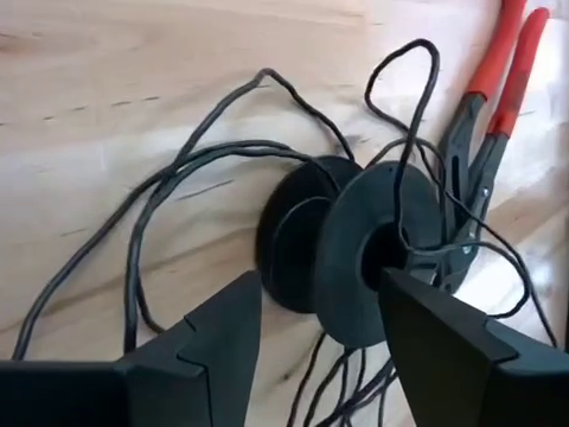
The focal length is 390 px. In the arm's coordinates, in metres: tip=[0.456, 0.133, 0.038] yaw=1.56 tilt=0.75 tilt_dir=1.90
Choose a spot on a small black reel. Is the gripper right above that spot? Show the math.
Small black reel: pixel (356, 267)
Where the gripper would land: (234, 259)
Offset right in the picture: about 0.026 m
Offset up in the picture: about -0.001 m
Picture right, in the arm's axes = (cos(yaw), sin(yaw)) = (cos(1.56), sin(1.56)) = (0.011, 1.000)
Picture up, in the arm's axes = (-sin(yaw), cos(yaw)) = (-1.000, 0.011)
Move = offset right * picture right + offset up * picture up = 0.026 * (0.011, 1.000) + (-0.001) * (-1.000, 0.011) = (0.001, 0.026) m
Goal = tip + move = (0.456, 0.133) + (0.001, 0.026) = (0.457, 0.159) m
Length of the move = sqrt(0.001^2 + 0.026^2) = 0.026 m
Lined up (within 0.02 m)? 0.026 >= 0.02, so no
